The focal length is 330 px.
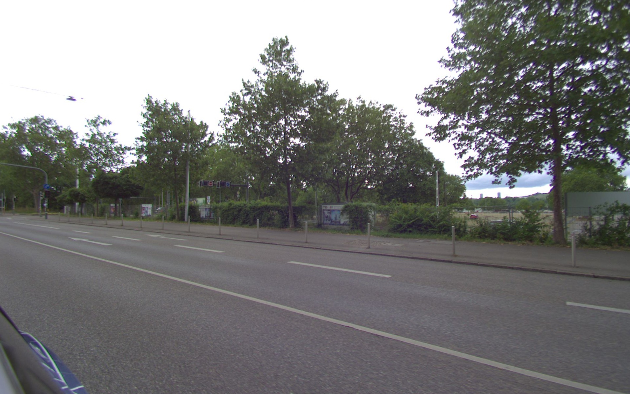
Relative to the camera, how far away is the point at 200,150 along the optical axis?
26.9 meters

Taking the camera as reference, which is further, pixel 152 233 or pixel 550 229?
pixel 152 233

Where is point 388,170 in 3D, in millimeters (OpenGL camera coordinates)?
(7997, 2557, -33432)

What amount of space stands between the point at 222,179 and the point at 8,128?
36.5 meters

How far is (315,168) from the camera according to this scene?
61.1ft

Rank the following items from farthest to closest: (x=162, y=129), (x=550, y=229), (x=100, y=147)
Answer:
(x=100, y=147), (x=162, y=129), (x=550, y=229)

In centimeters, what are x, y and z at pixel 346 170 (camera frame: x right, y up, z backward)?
(383, 258, -3498)

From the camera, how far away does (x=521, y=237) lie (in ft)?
43.1

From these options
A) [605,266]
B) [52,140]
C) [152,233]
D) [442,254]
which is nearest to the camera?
[605,266]

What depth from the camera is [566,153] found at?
10742 millimetres

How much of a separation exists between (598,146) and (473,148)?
4.11 m

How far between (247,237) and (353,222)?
579 cm

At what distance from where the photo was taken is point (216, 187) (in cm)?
6214

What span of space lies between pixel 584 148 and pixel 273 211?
16.3 metres

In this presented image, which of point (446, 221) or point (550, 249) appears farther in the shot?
point (446, 221)

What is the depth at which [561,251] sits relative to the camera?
10484 mm

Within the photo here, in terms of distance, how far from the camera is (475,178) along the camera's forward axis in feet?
49.5

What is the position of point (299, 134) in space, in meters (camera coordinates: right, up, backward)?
(-0.61, 3.36, -18.44)

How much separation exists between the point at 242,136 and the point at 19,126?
60.0m

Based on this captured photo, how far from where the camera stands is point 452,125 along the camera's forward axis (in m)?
15.2

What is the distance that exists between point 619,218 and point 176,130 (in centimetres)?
2511

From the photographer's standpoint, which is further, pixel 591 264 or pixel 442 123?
pixel 442 123

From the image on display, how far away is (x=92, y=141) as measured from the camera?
124ft
